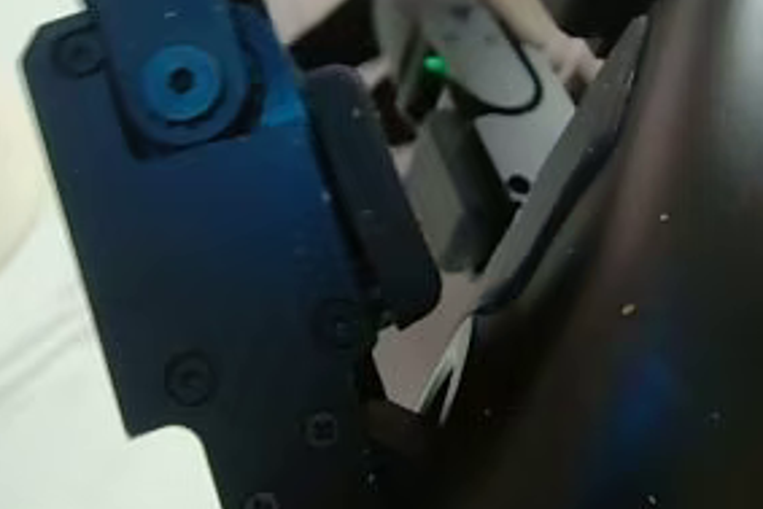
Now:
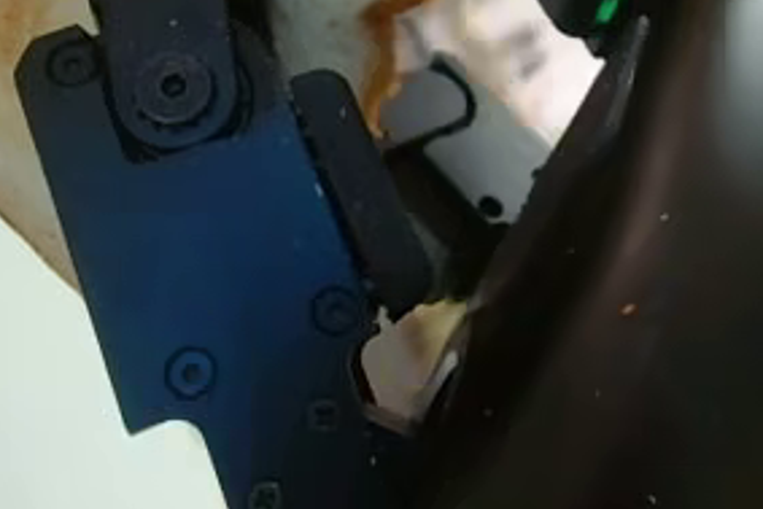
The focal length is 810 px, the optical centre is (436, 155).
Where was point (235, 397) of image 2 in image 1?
on the gripper
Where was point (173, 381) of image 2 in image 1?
on the gripper
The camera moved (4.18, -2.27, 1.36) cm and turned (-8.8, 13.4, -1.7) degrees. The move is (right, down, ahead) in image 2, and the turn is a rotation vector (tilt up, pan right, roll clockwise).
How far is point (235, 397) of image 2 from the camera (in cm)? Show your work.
Match in image 1: it moves with the camera, so can't triangulate
Depth ≈ 6.9 cm
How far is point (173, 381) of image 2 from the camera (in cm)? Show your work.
Match in image 1: it moves with the camera, so can't triangulate
Depth ≈ 6.9 cm
